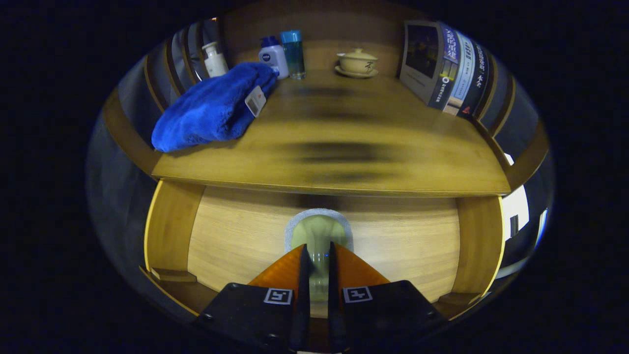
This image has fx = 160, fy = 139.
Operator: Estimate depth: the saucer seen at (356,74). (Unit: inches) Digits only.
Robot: 9.9
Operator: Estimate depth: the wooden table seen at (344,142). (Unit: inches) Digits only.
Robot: 6.3
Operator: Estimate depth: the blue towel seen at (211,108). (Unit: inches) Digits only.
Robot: 4.9
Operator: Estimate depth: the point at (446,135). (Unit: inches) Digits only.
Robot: 6.4
